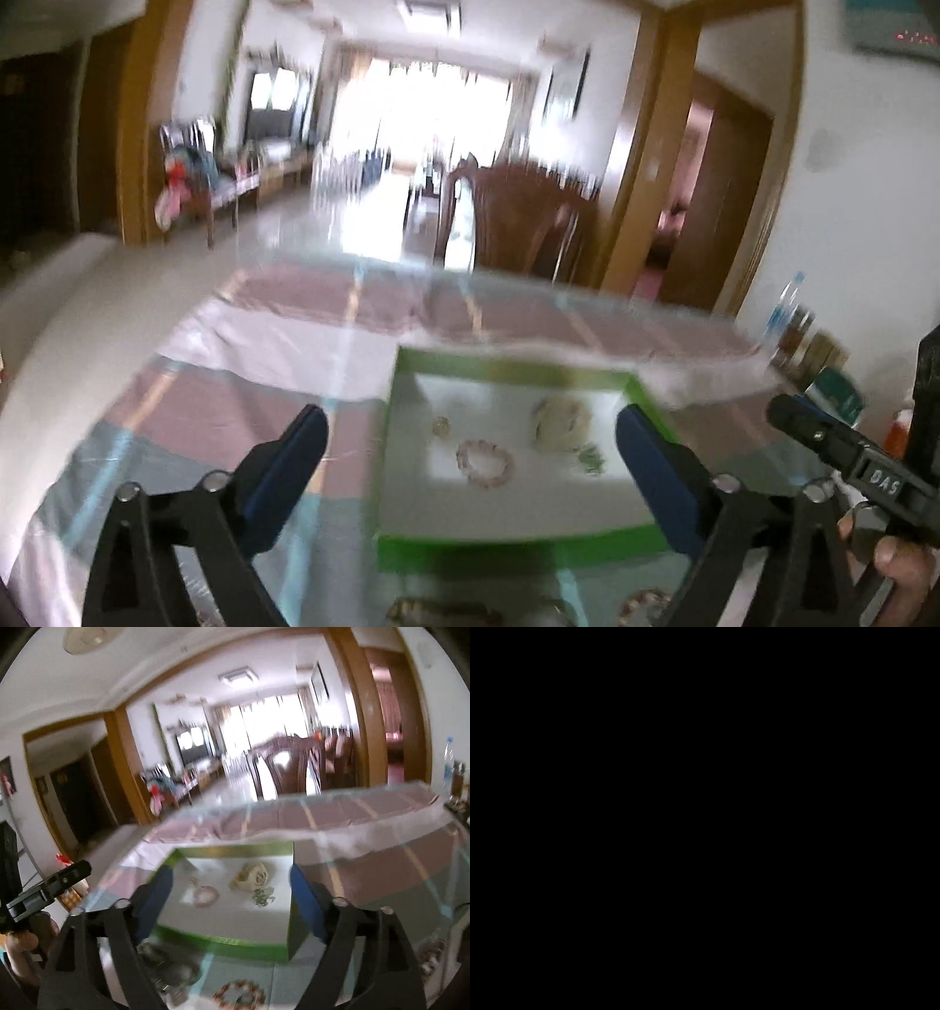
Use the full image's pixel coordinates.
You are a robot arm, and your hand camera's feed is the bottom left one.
distance from camera to point <267, 678>: 12.0 ft
point <135, 815> distance from viewpoint: 10.4 ft
distant one of point <339, 799>, point <101, 808>: point <101, 808>
point <160, 757> camera distance: 11.8 ft
